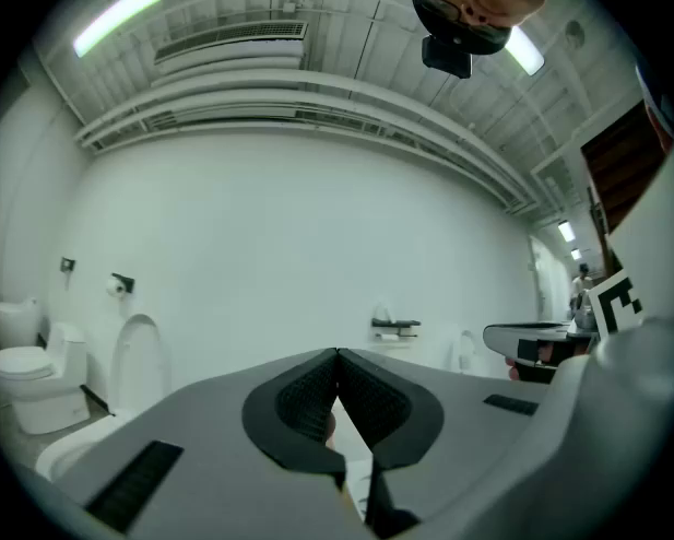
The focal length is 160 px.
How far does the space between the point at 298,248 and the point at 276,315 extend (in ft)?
1.29

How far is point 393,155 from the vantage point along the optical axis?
1357 mm

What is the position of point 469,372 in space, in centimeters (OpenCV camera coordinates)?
(118.2, 91.4, 110.3)

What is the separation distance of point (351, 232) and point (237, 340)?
3.012ft

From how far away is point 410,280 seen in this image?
110.3cm

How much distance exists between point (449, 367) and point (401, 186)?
1.57m

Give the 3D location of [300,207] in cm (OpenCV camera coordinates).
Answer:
(-22.6, -39.5, 98.5)

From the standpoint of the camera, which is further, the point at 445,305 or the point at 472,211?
the point at 472,211

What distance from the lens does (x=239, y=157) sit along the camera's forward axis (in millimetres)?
928

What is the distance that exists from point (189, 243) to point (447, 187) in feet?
7.63

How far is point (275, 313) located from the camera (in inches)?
33.07

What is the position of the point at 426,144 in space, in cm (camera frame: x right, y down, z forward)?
(91.2, -127.3, 132.0)

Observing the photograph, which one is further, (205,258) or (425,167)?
(425,167)

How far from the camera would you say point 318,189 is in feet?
3.41

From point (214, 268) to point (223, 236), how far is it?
18.8 centimetres

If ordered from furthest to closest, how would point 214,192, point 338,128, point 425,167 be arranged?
point 425,167, point 338,128, point 214,192

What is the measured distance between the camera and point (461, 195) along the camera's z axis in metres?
1.58

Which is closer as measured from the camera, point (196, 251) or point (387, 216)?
point (196, 251)

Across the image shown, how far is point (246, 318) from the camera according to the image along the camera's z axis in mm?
791

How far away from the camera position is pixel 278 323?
2.730 ft

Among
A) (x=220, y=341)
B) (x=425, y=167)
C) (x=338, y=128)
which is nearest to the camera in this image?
(x=220, y=341)

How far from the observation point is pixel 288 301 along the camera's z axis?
870 millimetres

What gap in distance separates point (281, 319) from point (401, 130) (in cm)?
184.8
